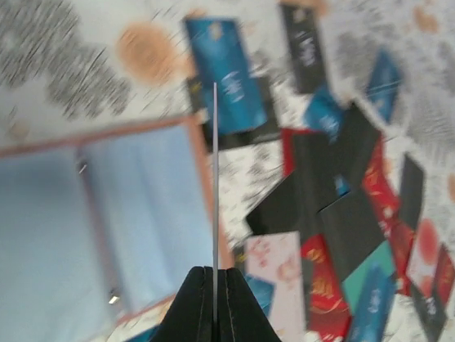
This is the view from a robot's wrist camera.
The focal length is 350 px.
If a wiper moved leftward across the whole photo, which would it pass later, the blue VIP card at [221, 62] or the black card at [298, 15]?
the blue VIP card
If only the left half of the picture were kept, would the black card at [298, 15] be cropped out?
yes
